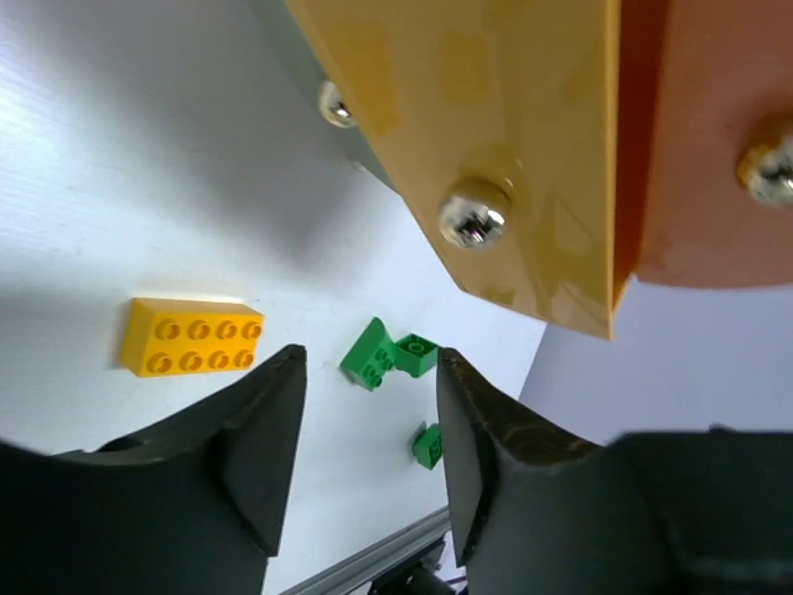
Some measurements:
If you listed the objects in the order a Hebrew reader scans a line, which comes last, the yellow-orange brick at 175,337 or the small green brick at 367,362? The yellow-orange brick
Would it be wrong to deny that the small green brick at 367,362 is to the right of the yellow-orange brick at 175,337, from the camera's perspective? Yes
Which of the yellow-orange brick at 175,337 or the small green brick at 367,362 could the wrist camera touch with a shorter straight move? The yellow-orange brick
